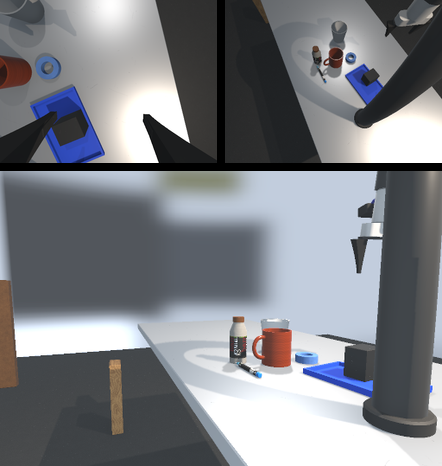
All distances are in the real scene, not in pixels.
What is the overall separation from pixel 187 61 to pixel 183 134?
104.7 centimetres

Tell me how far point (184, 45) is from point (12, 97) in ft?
4.312

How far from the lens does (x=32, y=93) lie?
1.252 ft

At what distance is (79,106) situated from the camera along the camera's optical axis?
380mm

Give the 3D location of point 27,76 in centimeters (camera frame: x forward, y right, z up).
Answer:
(35.7, -20.6, 1.3)

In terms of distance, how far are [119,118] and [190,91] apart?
1.135 meters

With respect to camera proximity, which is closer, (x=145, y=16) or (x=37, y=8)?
(x=37, y=8)

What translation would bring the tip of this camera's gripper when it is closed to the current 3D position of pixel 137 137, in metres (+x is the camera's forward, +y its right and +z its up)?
(0.238, 0.087, -0.117)

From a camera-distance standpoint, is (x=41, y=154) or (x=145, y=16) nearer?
(x=145, y=16)

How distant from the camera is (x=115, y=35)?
36.8 centimetres

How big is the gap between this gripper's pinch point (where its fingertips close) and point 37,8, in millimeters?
308

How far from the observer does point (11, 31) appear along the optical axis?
14.56 inches

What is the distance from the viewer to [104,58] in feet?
1.223

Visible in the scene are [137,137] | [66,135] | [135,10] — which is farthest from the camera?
[137,137]

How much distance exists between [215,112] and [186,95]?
12.05 inches

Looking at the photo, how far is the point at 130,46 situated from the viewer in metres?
0.370

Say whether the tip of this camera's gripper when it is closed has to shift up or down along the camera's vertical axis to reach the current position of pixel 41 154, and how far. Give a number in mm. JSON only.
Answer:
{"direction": "down", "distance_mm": 167}

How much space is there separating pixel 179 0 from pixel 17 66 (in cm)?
137.7

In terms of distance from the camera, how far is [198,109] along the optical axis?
1.284 metres

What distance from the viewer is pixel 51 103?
1.247 ft

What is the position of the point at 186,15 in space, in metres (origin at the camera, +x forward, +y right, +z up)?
(1.223, 0.672, 0.566)

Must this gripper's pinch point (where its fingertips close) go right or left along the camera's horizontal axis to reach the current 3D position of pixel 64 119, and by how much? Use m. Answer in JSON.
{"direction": "left", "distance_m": 0.096}

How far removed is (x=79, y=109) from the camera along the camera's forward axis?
38.1 centimetres

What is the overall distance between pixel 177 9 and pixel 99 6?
113.9 centimetres

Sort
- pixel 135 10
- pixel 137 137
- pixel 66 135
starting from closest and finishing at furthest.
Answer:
pixel 66 135 < pixel 135 10 < pixel 137 137

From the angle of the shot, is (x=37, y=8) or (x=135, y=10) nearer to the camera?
(x=37, y=8)

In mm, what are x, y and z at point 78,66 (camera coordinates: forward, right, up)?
(375, -80, 39)
